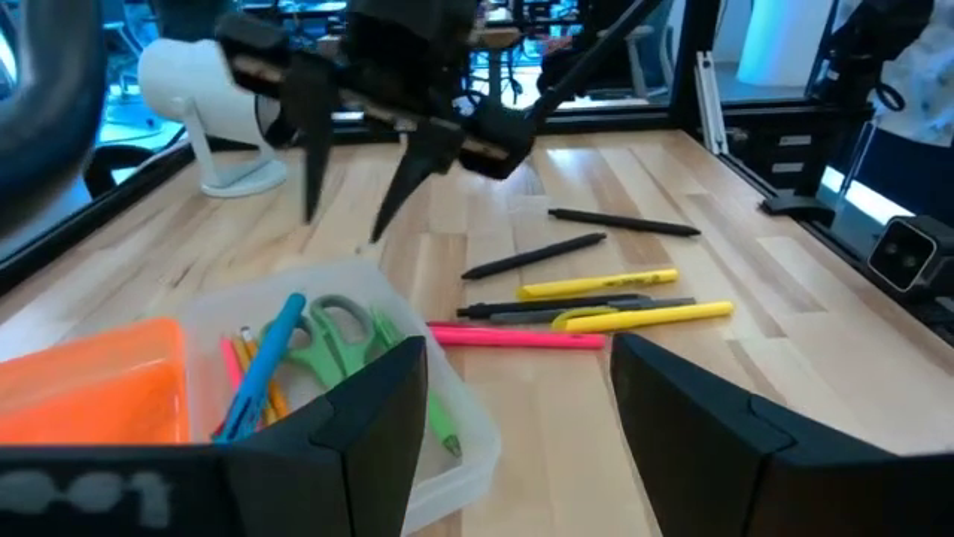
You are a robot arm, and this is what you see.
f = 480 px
Looking down the gripper's axis, the fingertips are behind the pink pen at pixel (513, 336) by 20.0 centimeters.
